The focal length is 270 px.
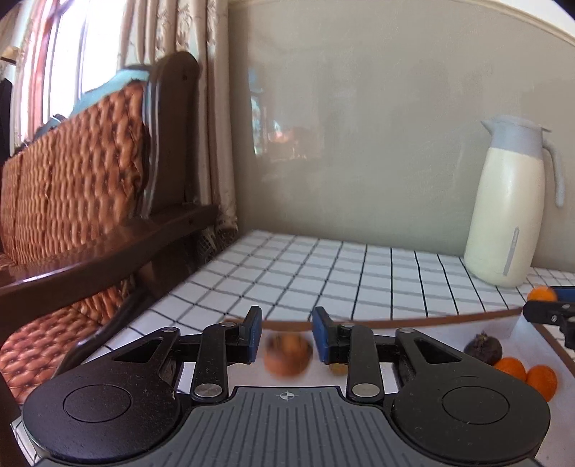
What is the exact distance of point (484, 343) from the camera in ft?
0.63

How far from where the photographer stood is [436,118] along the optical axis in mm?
403

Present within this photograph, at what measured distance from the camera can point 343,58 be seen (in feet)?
1.37

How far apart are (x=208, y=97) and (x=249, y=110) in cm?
9.5

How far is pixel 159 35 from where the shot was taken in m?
0.42

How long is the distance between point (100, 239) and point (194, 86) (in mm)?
360

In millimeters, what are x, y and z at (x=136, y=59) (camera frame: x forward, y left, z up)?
(462, 373, 468)

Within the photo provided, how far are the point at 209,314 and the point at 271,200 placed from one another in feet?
1.10

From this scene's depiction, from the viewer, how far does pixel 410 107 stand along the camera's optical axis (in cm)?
41.4

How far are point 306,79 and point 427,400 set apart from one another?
55.4 centimetres

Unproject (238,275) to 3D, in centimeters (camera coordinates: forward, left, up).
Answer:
(39.5, 7.2, -4.1)

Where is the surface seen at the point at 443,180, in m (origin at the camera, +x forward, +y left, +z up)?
(0.440, -0.299, 0.129)

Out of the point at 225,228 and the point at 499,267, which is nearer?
the point at 499,267

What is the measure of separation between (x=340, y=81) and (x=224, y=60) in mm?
250

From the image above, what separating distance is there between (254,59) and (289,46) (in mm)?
83

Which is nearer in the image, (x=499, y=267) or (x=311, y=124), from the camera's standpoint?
(x=499, y=267)

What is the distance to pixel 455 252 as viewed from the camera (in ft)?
1.54

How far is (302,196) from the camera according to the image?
55.4 centimetres

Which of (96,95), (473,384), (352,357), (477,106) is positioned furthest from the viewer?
(96,95)

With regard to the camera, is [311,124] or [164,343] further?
[311,124]

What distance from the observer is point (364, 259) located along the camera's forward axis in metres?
0.44

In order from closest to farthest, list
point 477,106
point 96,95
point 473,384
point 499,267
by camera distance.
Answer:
1. point 473,384
2. point 499,267
3. point 477,106
4. point 96,95

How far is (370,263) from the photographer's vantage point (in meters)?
0.43
